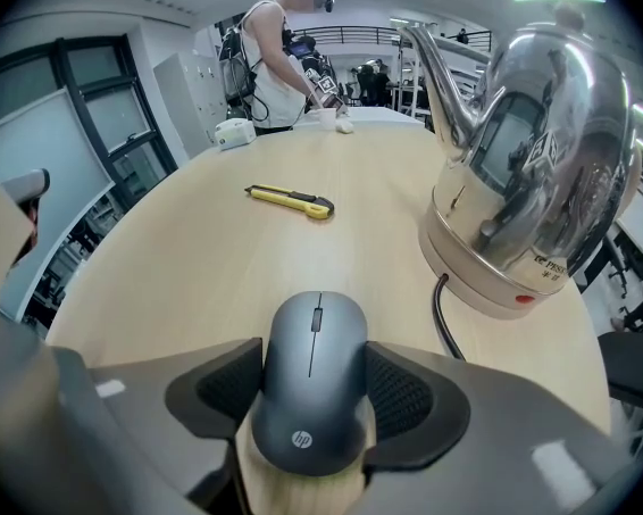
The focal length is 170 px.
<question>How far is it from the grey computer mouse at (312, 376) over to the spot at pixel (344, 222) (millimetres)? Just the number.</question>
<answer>163</answer>
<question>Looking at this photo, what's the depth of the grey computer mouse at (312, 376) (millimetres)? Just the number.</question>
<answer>77</answer>
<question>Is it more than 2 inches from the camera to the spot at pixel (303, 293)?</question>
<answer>yes</answer>
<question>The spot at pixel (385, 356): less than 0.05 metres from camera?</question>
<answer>no</answer>
